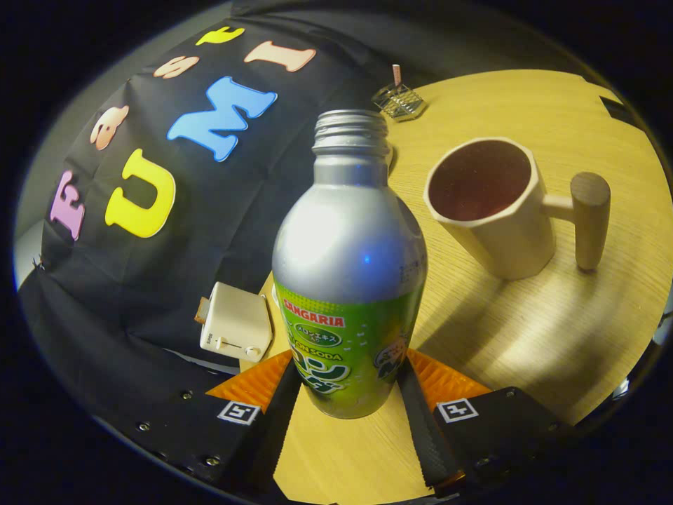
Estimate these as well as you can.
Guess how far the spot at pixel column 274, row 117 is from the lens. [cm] The camera is separated from the spot at pixel column 274, row 117 by 64.1 cm.
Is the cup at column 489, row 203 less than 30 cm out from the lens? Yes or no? yes
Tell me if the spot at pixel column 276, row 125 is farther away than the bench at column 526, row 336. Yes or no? yes
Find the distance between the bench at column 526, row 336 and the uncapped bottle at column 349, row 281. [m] Between the bench at column 526, row 336 and the uncapped bottle at column 349, row 281, the distance is 0.177 m.
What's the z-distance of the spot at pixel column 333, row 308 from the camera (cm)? Relative to the camera, the spot at pixel column 333, row 308 sits at a depth of 7.5 cm.
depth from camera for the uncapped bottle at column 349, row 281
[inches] The uncapped bottle at column 349, row 281 sits 2.8 in from the camera.
